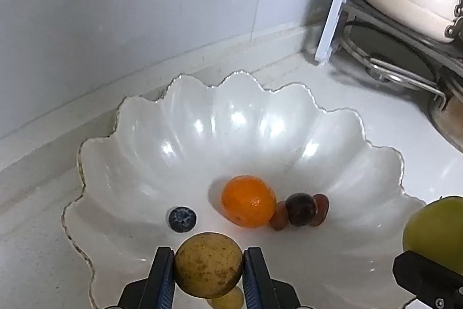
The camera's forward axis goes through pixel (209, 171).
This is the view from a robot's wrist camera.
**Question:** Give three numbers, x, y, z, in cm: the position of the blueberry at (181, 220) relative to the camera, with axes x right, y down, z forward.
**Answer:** (-2.1, 3.5, 25.0)

